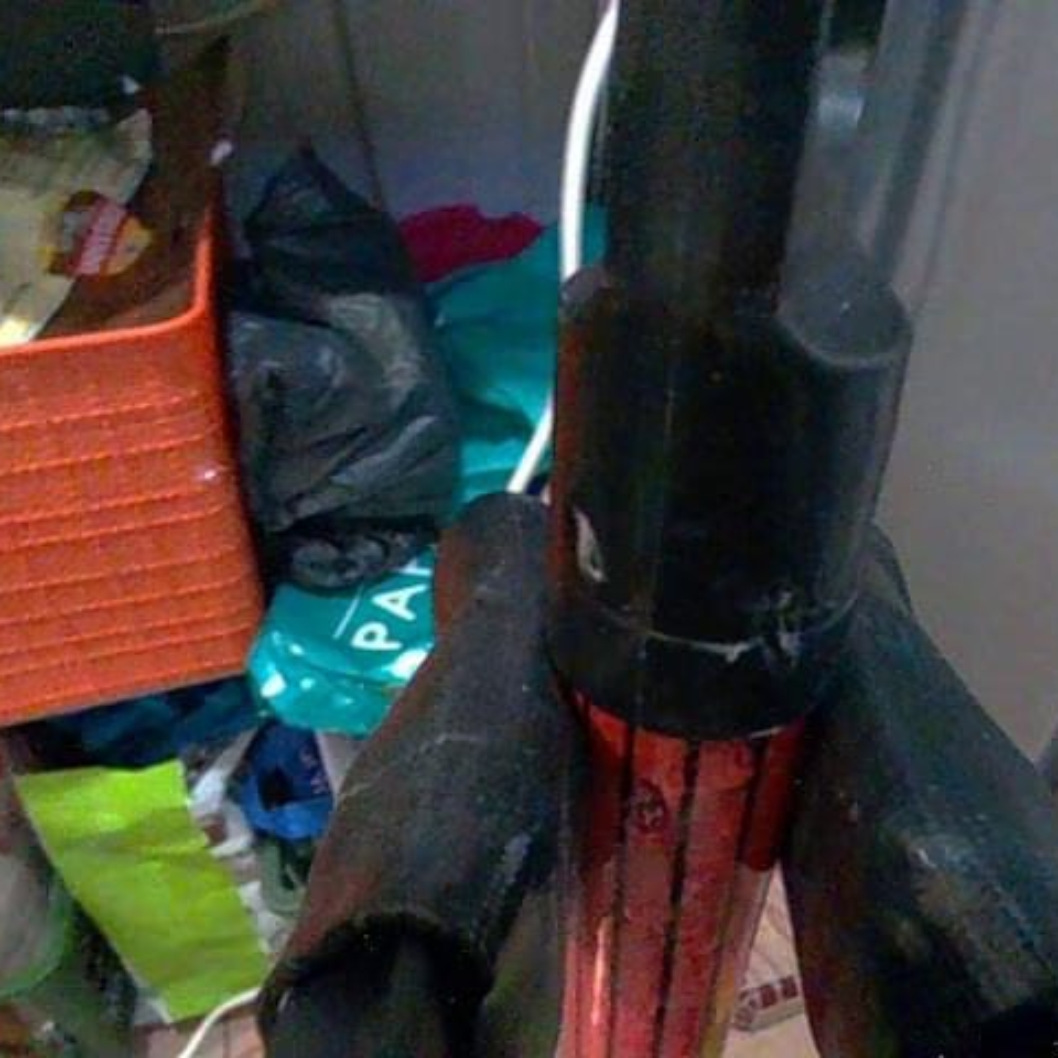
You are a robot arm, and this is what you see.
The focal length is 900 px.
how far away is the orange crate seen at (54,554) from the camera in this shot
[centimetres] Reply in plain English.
From where the picture was taken, the orange crate seen at (54,554) is about 38.7 centimetres away.

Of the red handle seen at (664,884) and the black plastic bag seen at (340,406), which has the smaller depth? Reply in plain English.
Checking the red handle seen at (664,884) against the black plastic bag seen at (340,406), the one with less depth is the red handle.

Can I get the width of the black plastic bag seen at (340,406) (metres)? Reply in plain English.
In reality, the black plastic bag seen at (340,406) is 0.102 metres wide.

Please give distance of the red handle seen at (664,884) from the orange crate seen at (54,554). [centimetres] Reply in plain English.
The segment joining the red handle seen at (664,884) and the orange crate seen at (54,554) has a length of 39.2 centimetres.

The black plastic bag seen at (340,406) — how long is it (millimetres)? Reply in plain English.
Tip to tip, the black plastic bag seen at (340,406) measures about 231 millimetres.

